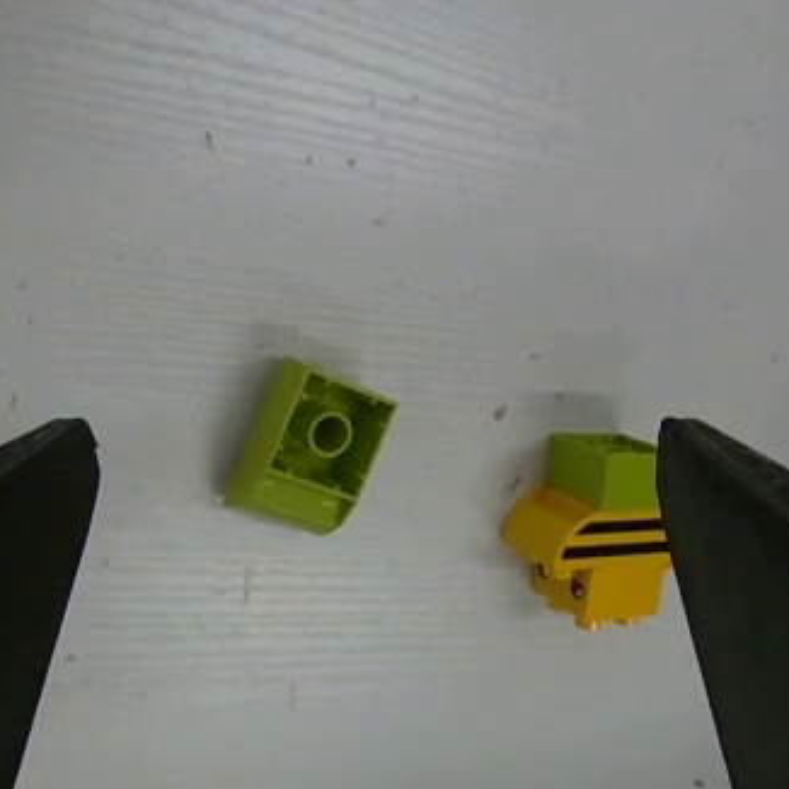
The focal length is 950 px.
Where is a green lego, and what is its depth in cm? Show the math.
Position in the image: (320, 427)
Edges: (282, 519), (340, 381)
Size in the image = √((340 - 282)² + (519 - 381)²) = 150 px
Real size ≈ 4.3 cm
Distance = focal length × real size / size in the image = 950 × 4.3 / 150 = 27.2 cm
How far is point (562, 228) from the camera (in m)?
0.32
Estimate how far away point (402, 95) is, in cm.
28.9
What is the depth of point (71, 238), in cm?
25.1
